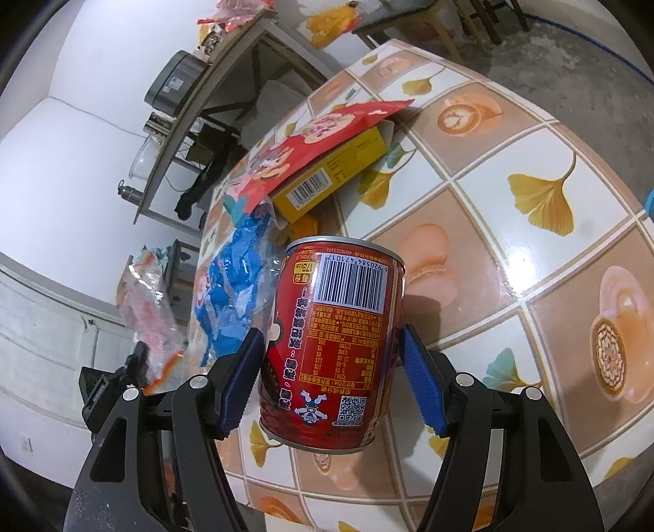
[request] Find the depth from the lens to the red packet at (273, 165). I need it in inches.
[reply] 9.1 in
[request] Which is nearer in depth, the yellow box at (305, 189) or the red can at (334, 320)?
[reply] the red can
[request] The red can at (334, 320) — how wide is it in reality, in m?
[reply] 0.055 m
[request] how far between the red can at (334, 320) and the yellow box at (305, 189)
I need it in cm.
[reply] 15.5 cm
